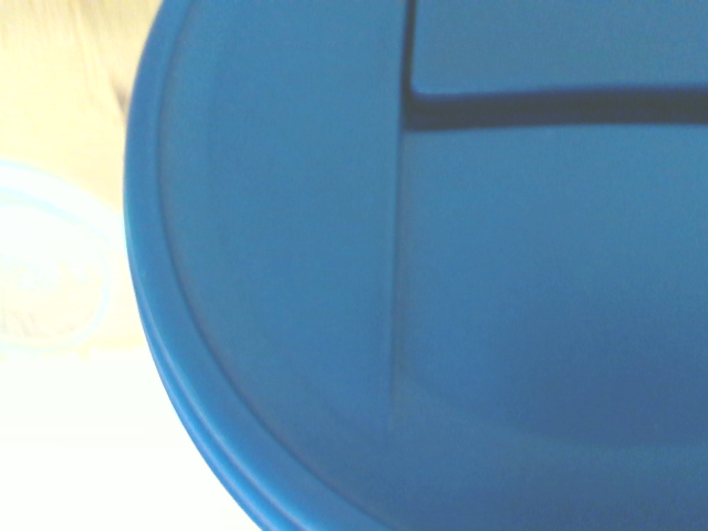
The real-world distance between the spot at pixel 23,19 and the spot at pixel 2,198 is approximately 8.1 cm.
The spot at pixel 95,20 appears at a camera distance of 29.1 cm.
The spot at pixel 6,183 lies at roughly 30.9 cm from the camera.
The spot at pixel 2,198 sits 31.1 cm from the camera.
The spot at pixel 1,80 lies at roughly 29.4 cm from the camera.
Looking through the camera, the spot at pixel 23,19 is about 28.7 cm away.
